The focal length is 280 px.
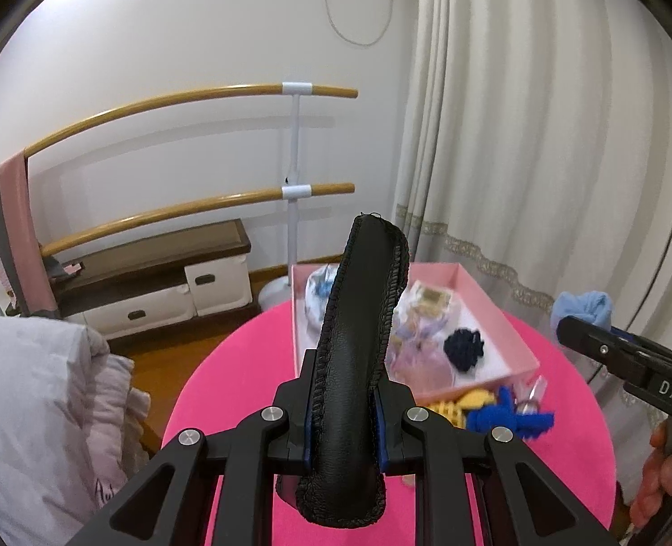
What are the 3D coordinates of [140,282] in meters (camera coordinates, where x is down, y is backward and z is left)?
(0.031, -1.132, 0.926)

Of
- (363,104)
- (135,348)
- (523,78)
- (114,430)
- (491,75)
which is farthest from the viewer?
(363,104)

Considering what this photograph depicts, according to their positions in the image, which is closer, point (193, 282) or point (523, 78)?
point (523, 78)

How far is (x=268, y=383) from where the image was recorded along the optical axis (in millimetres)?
327

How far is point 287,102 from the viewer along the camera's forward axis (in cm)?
130.2

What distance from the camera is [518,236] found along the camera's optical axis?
1084mm

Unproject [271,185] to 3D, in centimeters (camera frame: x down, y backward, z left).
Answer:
(-48.9, -152.6, 35.9)

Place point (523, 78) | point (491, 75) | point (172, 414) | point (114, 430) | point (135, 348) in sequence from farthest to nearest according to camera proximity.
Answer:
1. point (135, 348)
2. point (491, 75)
3. point (523, 78)
4. point (114, 430)
5. point (172, 414)

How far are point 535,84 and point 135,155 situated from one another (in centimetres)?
181.5

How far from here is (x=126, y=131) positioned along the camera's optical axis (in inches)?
38.65

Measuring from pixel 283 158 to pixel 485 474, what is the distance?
1607mm

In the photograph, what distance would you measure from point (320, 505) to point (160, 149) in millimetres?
1529

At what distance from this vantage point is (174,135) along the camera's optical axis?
112.5 cm

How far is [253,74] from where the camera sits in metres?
1.142

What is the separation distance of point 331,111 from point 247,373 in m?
1.528

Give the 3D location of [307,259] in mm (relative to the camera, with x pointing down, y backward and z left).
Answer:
(-88, -1933, 191)

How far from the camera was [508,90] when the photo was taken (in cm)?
89.1

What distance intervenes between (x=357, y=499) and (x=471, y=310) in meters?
0.427

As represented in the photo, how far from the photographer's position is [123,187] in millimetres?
1115

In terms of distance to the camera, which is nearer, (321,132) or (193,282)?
(193,282)

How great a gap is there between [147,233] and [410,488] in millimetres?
1583

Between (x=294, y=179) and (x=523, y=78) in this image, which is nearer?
(x=523, y=78)

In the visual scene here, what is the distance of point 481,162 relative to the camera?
1.160m
